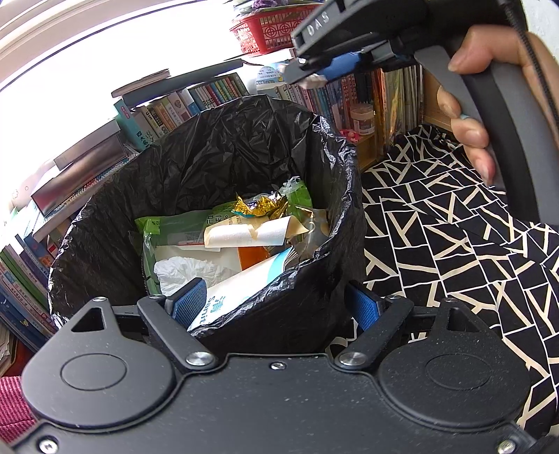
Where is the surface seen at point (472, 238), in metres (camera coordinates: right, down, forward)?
(0.344, 0.029, 0.367)

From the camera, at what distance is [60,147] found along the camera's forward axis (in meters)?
0.389

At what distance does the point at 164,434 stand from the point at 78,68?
0.596m

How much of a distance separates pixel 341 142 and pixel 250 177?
14.7 cm

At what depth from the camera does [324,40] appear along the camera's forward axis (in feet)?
0.389

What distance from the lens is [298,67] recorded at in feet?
0.526

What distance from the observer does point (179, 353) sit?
0.201 feet

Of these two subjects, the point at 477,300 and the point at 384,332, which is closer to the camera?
the point at 384,332

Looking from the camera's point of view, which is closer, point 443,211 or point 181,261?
point 181,261

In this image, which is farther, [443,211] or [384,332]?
[443,211]

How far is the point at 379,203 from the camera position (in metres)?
0.497

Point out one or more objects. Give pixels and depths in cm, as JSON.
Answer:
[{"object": "lined bin", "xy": [217, 168], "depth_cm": 31.7}]

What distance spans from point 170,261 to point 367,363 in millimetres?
248

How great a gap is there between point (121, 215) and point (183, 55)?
40.1 cm

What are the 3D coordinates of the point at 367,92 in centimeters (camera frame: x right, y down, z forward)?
(21.7, -30.8, 54.5)

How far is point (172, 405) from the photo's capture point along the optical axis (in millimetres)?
43

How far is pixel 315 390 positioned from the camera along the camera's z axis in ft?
0.164

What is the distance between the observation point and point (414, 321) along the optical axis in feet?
0.282
